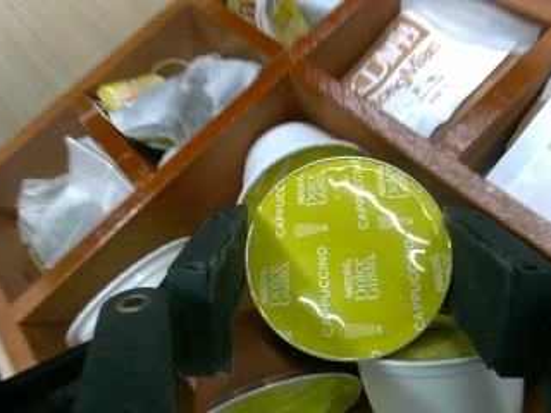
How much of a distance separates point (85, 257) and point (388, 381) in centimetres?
9.8

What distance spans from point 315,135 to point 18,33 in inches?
10.32

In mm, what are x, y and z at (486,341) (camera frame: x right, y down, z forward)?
(41, 26, 69)

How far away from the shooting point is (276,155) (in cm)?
11.6

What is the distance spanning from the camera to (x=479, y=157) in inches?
4.22

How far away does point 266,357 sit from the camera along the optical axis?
9.6cm

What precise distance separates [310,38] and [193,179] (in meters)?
0.06

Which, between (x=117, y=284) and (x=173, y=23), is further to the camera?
(x=173, y=23)

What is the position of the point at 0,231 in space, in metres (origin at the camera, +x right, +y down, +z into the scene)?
(-0.106, 0.010, 0.155)

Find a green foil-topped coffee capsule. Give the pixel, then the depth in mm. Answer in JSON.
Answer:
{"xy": [346, 258], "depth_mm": 81}

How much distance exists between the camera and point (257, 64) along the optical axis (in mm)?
141

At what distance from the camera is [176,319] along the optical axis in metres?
0.07

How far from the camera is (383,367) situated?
76 millimetres

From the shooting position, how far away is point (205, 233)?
0.275ft

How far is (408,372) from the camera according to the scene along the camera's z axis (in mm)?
78

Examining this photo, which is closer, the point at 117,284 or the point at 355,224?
the point at 355,224

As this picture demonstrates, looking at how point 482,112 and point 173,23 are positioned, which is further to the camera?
point 173,23

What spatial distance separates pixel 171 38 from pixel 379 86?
9.1cm
